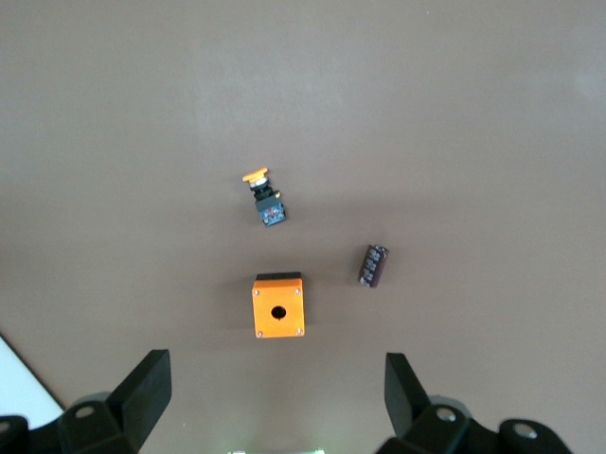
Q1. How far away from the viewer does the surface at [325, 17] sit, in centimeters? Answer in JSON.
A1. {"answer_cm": 49.7}

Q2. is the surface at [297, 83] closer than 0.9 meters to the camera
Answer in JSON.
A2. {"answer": true}

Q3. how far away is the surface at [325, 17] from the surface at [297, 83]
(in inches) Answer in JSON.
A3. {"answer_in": 3.7}

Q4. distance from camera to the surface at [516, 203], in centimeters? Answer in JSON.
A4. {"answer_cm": 56.7}

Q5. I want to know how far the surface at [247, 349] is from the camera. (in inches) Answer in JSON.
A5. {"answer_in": 24.2}

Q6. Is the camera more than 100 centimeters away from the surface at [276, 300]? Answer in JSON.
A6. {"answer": false}

